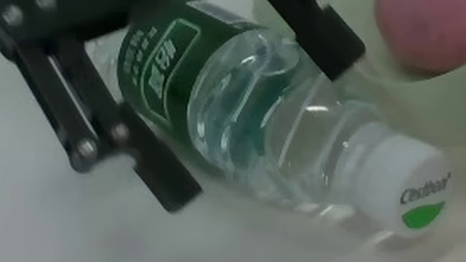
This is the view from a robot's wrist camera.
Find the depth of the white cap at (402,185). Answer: Around 338 mm
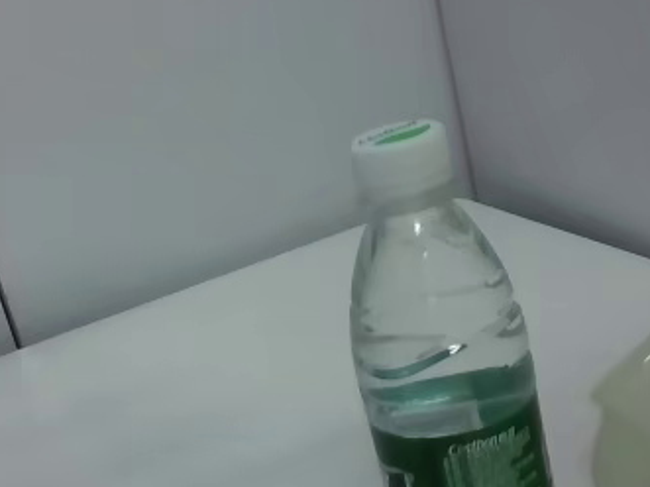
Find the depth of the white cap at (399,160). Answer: Around 366 mm
